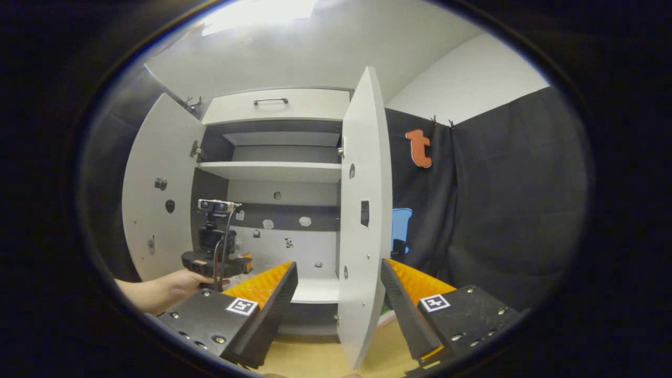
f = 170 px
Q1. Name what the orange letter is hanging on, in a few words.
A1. A black curtain

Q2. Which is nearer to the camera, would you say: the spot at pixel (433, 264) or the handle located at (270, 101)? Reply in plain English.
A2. The handle located at (270, 101) is in front.

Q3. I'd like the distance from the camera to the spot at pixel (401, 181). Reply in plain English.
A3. The spot at pixel (401, 181) sits about 881 millimeters away.

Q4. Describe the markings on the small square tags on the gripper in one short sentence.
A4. The tags have black-and-white square marker patterns on them.

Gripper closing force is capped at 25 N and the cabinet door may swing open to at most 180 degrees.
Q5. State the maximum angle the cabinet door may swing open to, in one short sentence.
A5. The cabinet door may swing open to at most 180 degrees.

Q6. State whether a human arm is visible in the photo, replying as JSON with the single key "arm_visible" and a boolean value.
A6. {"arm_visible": true}

